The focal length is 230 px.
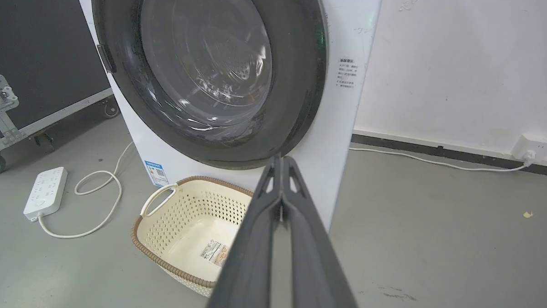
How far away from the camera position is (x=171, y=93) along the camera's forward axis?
1.764 ft

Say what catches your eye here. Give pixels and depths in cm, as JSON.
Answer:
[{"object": "door", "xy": [295, 79], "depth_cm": 36.4}]

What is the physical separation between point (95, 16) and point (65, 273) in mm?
639

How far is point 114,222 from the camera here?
70.1cm

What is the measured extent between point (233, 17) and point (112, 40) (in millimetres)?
271

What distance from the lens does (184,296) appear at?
0.528 metres

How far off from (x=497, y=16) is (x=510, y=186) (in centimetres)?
59.7

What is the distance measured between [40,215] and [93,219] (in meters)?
0.190

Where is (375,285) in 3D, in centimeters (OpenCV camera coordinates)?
(25.0, 32.5, 54.5)

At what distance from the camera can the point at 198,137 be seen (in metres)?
0.522

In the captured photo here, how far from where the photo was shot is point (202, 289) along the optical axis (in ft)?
1.483

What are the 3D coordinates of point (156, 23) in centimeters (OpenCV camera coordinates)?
(-24.3, -27.3, 45.5)

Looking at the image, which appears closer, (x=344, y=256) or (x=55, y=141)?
(x=344, y=256)

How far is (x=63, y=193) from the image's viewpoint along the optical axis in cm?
80.9

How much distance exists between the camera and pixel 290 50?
34.5 centimetres

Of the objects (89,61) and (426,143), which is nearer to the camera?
(426,143)

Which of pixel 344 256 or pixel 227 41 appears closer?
pixel 227 41

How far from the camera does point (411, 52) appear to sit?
76.0 cm
